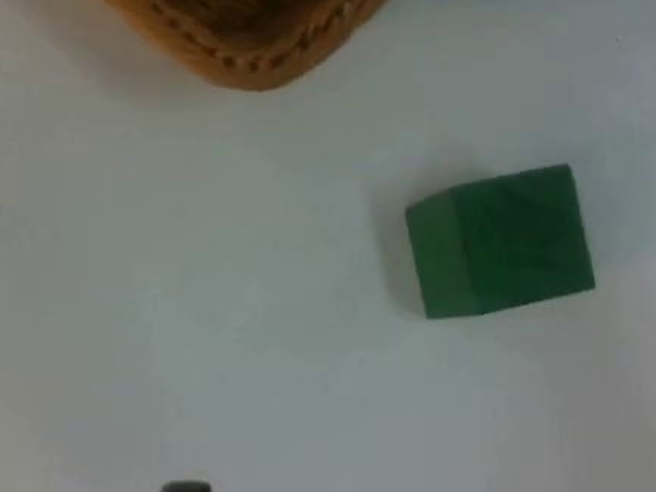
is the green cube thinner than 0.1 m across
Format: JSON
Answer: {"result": true}
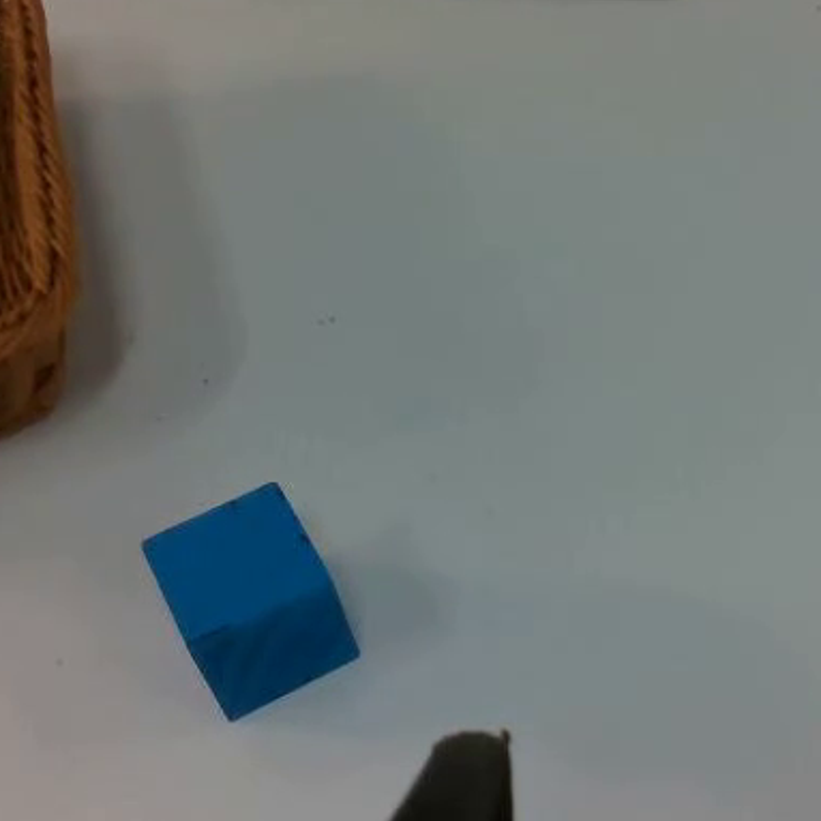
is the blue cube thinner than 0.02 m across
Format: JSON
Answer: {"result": false}
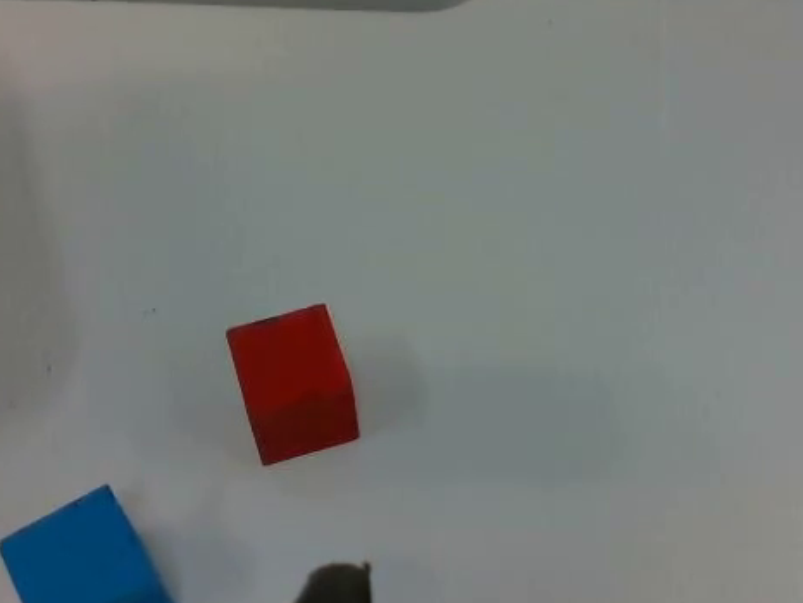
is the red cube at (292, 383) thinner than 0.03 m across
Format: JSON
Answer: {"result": false}
